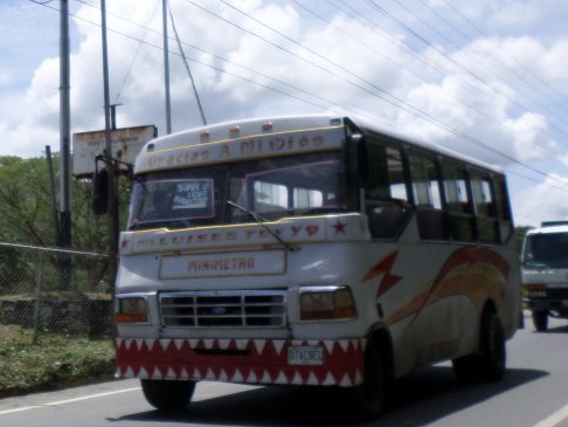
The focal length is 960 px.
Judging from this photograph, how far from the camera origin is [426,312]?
34.1ft

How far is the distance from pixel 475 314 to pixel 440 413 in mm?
2696

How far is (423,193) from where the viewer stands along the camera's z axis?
10.6 meters

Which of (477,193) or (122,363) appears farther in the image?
(477,193)

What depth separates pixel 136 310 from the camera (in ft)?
31.0

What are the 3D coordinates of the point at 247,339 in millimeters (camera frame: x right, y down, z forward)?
(-341, 1169, 8863)

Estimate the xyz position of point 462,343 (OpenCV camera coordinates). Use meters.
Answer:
(2.15, 1.56, 11.62)

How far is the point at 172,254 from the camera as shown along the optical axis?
366 inches

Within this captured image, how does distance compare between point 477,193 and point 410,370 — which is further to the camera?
point 477,193

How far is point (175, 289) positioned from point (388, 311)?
81.5 inches

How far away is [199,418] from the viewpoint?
9.44m

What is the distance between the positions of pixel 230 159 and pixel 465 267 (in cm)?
390

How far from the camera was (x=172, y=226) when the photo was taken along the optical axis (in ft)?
30.9

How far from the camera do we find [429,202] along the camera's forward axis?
10.8 meters

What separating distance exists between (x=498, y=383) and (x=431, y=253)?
2768 millimetres

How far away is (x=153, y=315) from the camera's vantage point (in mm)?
9329

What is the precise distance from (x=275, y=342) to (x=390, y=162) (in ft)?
7.74

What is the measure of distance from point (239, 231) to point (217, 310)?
784 mm

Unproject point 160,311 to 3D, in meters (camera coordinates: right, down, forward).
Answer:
(-1.20, 0.96, 9.30)

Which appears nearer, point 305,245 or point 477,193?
point 305,245

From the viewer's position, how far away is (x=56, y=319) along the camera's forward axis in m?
15.5
